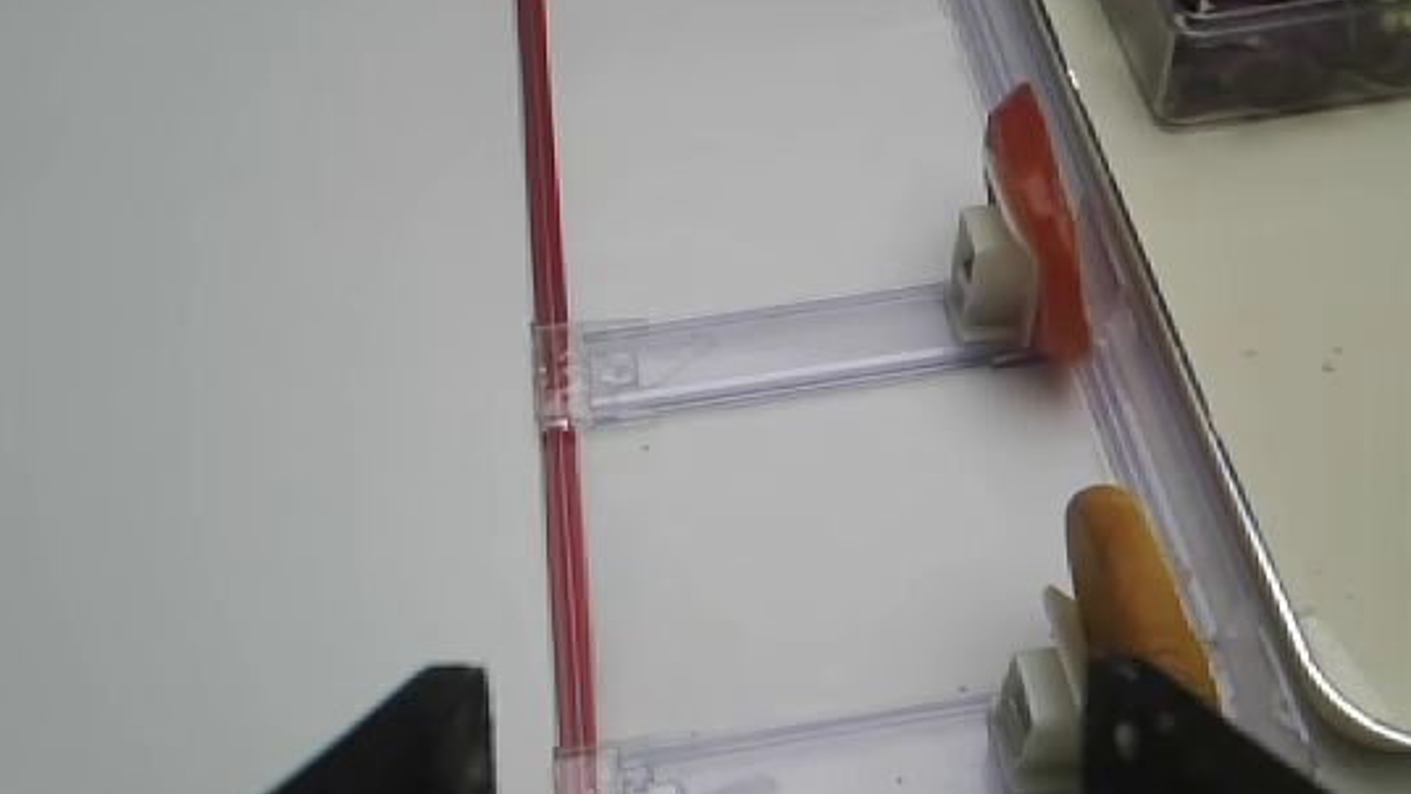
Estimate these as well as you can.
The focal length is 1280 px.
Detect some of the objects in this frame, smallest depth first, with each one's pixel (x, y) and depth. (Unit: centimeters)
- orange plastic handle: [1125, 587]; 26.0 cm
- orange plastic handle: [1023, 169]; 36.2 cm
- white plastic block: [989, 295]; 38.4 cm

